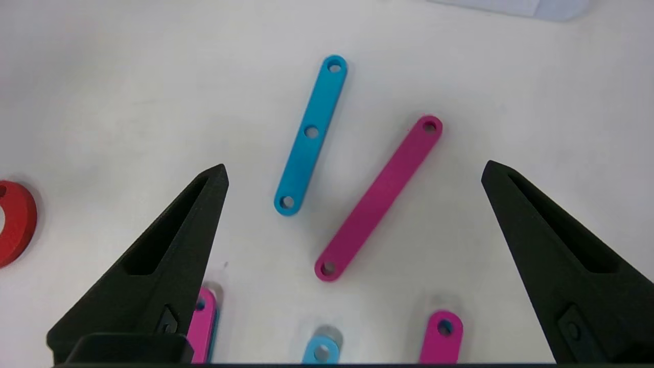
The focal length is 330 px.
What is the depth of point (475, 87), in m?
0.23
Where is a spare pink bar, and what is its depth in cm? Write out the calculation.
Pixel: (379, 196)
Edge pixels: (320, 279), (437, 117)
Span in pixels = sqrt((437 - 320)^2 + (279 - 117)^2) = 200 px
True span: about 12.7 cm
Distance from the camera = focal length * true span / span in pixels = 330 * 12.7 / 200 = 21.0 cm
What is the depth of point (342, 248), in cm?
20.4
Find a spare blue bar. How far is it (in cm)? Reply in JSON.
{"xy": [310, 134], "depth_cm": 23.0}
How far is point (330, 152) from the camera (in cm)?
22.9
